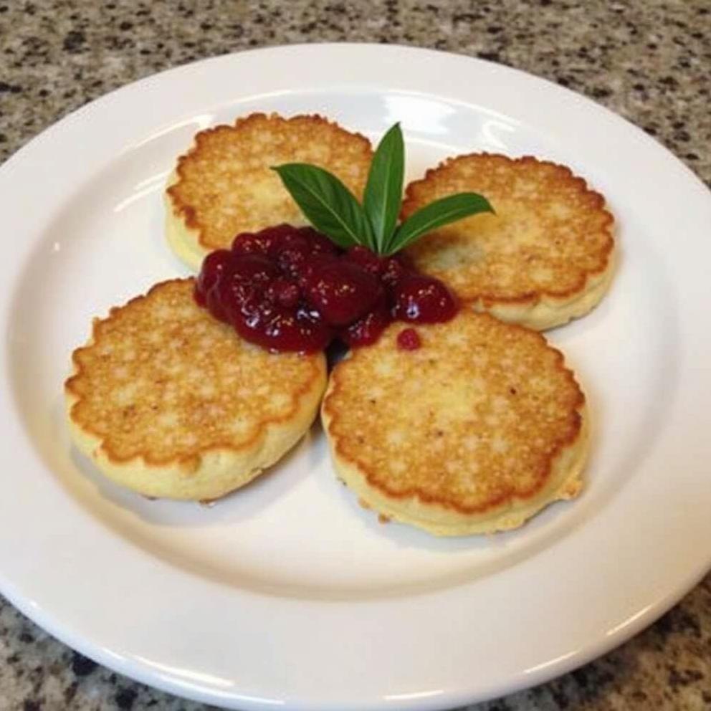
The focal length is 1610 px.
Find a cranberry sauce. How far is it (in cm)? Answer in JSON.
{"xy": [315, 291], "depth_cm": 48.9}
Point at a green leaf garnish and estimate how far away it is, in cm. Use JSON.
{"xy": [376, 203], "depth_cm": 51.5}
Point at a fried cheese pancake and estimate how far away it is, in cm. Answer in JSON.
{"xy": [456, 426], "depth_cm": 47.1}
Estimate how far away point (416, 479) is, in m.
0.458
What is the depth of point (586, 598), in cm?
42.3
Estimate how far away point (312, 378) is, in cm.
48.7
